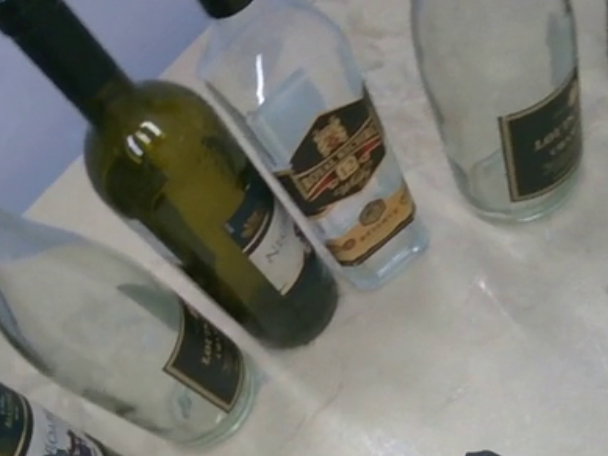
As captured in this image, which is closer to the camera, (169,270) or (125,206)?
(125,206)

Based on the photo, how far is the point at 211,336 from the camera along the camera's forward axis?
0.412 metres

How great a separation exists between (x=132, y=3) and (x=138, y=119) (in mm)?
406

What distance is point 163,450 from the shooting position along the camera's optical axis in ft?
1.530

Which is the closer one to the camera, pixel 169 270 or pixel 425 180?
pixel 425 180

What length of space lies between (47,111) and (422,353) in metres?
0.449

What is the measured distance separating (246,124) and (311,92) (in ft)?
0.115

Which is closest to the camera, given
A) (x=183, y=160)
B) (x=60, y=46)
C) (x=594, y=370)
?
(x=60, y=46)

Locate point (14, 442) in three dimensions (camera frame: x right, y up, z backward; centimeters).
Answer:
(-15.4, -11.4, -34.5)

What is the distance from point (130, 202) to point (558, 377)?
26.1 cm

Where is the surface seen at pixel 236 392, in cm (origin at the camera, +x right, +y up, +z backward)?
(-4.4, -10.8, -43.3)

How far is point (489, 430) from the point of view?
1.285ft

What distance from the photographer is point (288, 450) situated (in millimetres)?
431

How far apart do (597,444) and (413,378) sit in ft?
0.367

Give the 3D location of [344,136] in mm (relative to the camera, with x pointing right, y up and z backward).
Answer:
(20, 47, -360)

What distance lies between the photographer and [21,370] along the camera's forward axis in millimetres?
559

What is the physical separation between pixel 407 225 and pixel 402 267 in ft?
0.134

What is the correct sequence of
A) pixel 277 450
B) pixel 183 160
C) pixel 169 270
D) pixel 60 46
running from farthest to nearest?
pixel 169 270
pixel 277 450
pixel 183 160
pixel 60 46

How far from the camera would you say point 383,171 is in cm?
39.5

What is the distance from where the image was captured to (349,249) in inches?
16.71

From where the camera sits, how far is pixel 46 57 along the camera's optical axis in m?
0.280

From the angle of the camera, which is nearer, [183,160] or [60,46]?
[60,46]

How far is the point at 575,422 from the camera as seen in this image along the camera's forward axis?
37.6 centimetres
